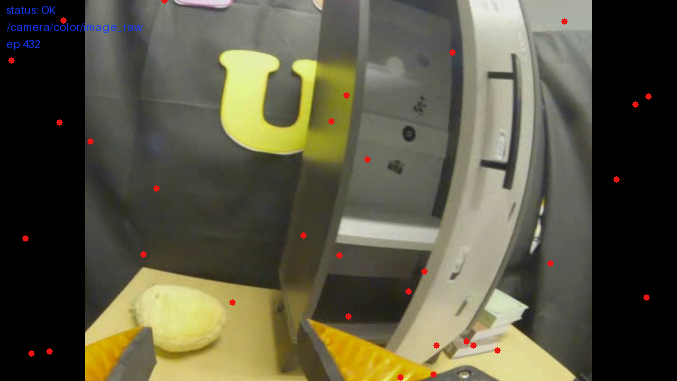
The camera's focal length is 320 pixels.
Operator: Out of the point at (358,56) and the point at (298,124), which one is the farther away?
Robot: the point at (298,124)
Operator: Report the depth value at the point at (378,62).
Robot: 29.7in
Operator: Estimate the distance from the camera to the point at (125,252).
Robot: 29.7in
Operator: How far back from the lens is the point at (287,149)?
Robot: 33.6in
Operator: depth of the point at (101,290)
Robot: 28.2in
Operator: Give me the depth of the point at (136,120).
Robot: 28.1in
